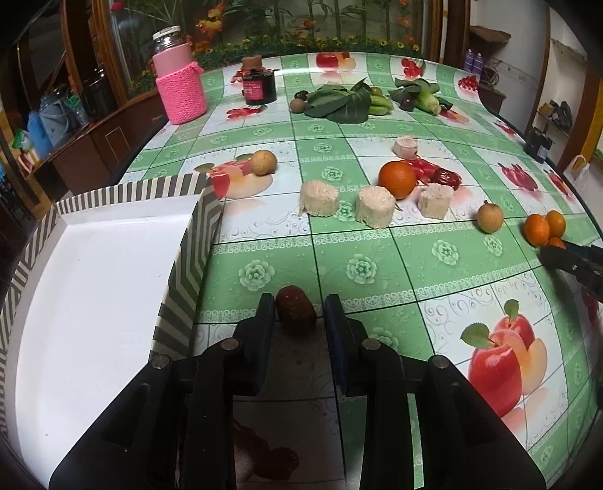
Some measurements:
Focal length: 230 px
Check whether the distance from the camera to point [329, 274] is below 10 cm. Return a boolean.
False
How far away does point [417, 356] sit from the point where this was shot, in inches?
About 4.1 in.
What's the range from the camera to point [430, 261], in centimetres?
14.2 cm from the camera.
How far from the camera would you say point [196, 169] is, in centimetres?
22.7 cm from the camera.
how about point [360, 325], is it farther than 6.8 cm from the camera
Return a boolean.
True
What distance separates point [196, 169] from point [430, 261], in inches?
Approximately 9.5 in.
